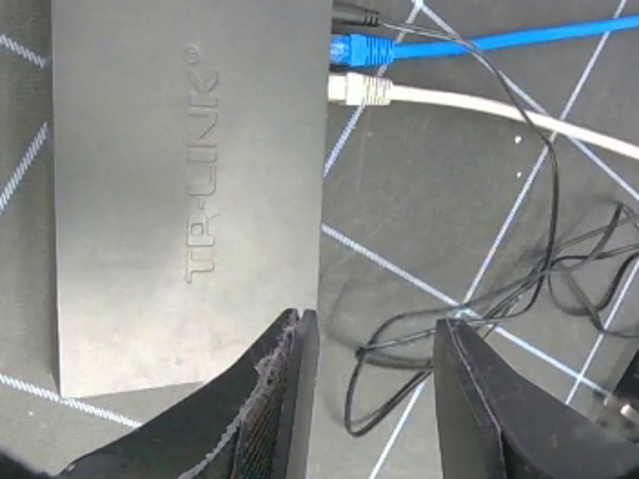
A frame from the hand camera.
Q: tcp to the white plug near (363, 91) along the approach axis, how far
(1) 8.7 inches
(2) 3.1 inches
(3) 4.3 inches
(4) 6.1 inches
A: 4
Q: depth from camera for the thin black lead near (365, 19)
(1) 3.1 inches
(2) 6.0 inches
(3) 22.0 inches
(4) 11.5 inches
A: 4
Q: How far should the hand move laterally to line up with the thin black lead near (365, 19)?
A: 0.2 inches left
Q: Would the tool's pointing direction hit within 2 inches of the white plug near (363, 91)?
(1) No
(2) Yes
A: 1
